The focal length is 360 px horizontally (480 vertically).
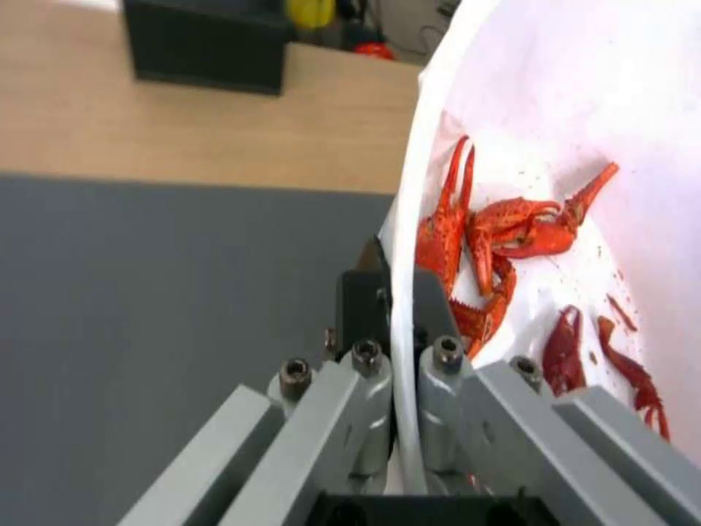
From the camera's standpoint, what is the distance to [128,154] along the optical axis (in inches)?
17.11

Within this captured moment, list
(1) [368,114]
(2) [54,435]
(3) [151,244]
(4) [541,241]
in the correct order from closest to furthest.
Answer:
(4) [541,241], (2) [54,435], (3) [151,244], (1) [368,114]

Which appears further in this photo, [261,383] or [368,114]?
[368,114]

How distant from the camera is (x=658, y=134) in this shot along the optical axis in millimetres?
188

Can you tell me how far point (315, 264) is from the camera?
437 mm

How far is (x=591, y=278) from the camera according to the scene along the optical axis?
0.213 meters

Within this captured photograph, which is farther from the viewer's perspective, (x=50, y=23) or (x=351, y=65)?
(x=351, y=65)

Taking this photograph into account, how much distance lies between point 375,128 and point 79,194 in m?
0.414

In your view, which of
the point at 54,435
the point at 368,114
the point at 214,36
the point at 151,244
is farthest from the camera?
the point at 368,114

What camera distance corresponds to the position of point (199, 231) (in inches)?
16.30

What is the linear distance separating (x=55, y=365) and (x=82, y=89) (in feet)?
0.976

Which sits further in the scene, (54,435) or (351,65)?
(351,65)

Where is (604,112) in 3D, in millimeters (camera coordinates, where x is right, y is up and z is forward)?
(139, 62, 192)

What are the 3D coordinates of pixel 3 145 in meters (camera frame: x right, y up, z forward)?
(-0.392, 0.100, 0.394)

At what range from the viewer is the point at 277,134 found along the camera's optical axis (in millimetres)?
521

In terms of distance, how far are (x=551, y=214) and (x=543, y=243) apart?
0.050 ft

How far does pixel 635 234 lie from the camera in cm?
20.6

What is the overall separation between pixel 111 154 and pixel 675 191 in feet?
1.739

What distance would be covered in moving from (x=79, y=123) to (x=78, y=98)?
0.118 ft

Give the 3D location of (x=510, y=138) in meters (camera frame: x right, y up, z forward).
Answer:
(0.091, 0.054, 0.200)

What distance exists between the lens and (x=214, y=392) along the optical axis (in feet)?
1.118

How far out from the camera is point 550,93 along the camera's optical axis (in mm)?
189

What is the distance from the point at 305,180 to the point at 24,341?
0.326 meters
